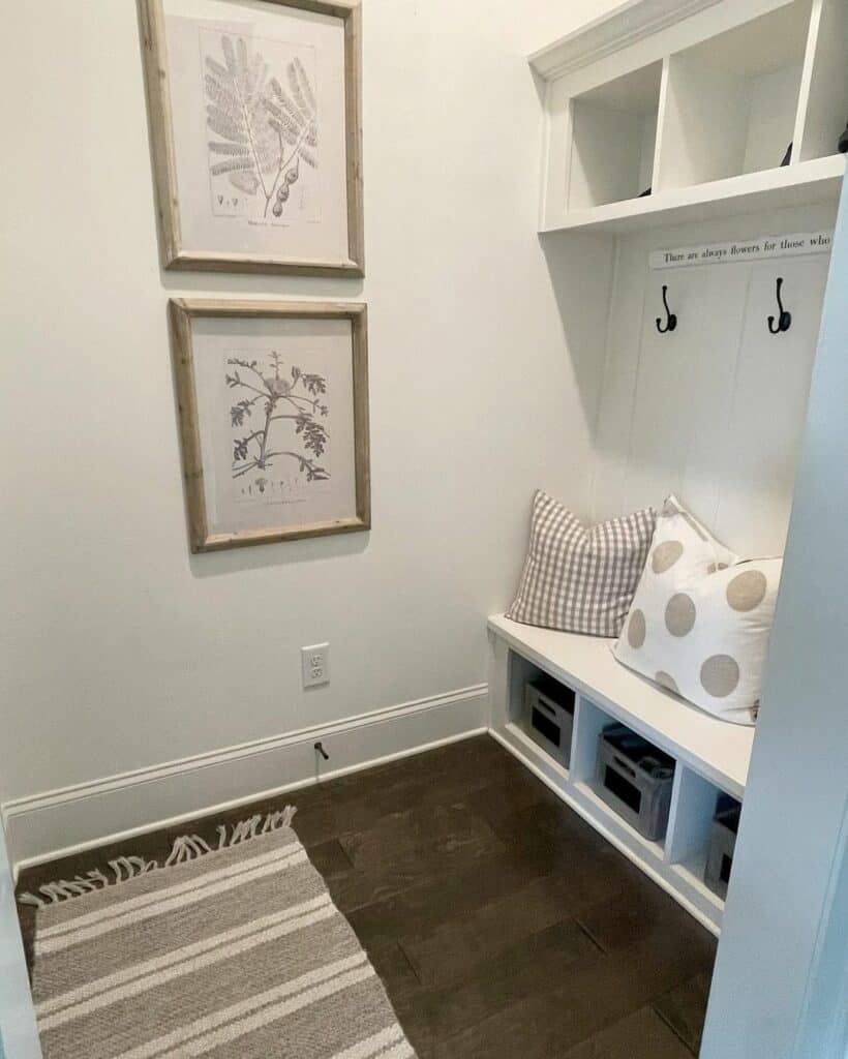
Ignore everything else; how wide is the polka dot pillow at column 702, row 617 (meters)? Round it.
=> The real-world width of the polka dot pillow at column 702, row 617 is close to 0.5 metres.
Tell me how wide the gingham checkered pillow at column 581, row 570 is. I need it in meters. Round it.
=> Side to side, the width of the gingham checkered pillow at column 581, row 570 is about 0.5 metres.
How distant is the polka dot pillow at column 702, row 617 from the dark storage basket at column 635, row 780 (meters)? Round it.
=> Taking depth into account, the dark storage basket at column 635, row 780 and the polka dot pillow at column 702, row 617 are 0.4 metres apart.
